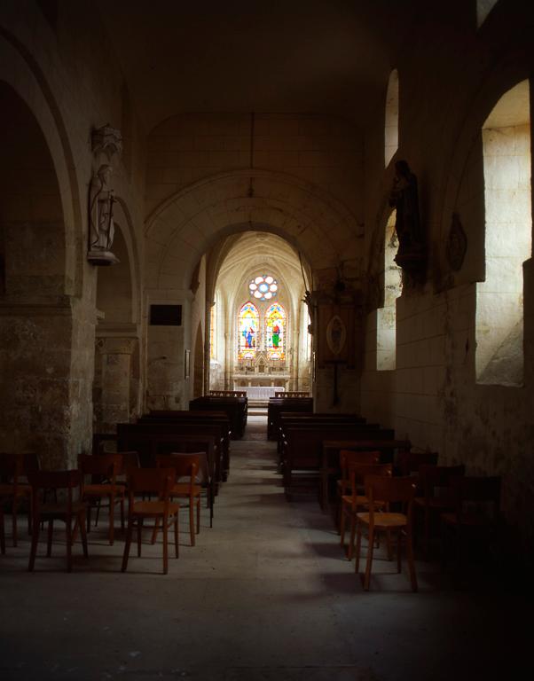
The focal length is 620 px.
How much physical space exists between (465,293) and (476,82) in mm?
2066

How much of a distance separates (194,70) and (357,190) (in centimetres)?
386

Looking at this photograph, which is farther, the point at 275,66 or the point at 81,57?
the point at 275,66

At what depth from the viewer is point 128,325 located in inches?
449

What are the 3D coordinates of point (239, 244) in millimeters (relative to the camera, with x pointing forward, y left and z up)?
(25141, 1132, 3901)

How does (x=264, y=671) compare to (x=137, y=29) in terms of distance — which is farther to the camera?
(x=137, y=29)

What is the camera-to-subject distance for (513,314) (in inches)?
233

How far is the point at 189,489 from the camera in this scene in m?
5.62

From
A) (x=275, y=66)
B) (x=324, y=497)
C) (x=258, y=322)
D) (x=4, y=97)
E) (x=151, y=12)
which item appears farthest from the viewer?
(x=258, y=322)

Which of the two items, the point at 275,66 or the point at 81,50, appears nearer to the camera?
the point at 81,50

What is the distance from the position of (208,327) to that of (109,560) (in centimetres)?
1393

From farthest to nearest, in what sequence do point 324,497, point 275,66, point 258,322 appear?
point 258,322
point 275,66
point 324,497

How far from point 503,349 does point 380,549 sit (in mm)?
2185

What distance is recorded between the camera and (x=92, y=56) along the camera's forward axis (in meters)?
8.62

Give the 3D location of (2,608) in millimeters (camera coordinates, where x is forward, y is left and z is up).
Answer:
(3943, 1683, -1706)

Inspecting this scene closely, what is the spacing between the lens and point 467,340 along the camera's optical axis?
6.12m

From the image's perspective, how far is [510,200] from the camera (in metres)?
5.86

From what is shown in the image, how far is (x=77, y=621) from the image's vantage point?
148 inches

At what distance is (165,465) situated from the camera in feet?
19.3

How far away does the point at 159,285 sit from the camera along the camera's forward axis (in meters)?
12.5

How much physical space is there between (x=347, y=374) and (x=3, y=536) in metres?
7.86

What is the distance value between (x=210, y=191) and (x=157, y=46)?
321 cm

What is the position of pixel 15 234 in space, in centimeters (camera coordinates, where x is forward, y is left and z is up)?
(736, 298, 126)
